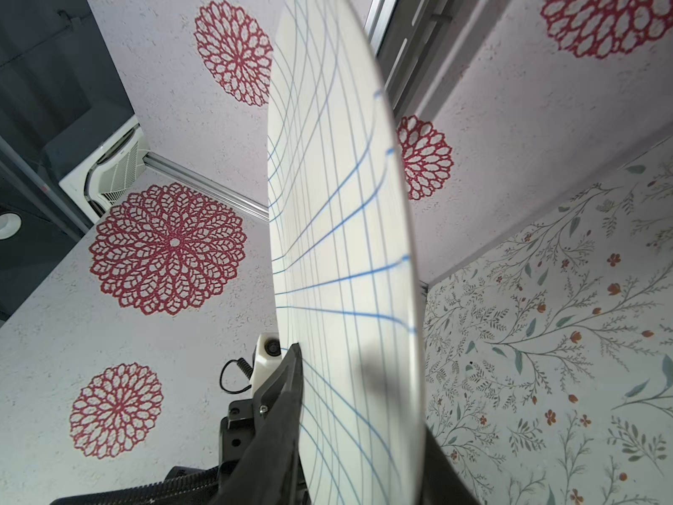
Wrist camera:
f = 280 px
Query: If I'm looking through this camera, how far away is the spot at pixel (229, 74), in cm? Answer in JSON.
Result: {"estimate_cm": 55.6}
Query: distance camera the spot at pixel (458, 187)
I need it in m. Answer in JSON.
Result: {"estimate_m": 0.593}
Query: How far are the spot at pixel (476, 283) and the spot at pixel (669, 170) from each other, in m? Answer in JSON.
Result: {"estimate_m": 0.357}
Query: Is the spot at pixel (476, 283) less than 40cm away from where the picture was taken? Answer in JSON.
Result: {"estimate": false}
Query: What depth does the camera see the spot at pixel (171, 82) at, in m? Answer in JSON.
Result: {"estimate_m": 0.618}
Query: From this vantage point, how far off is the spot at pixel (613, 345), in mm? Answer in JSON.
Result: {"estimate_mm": 327}
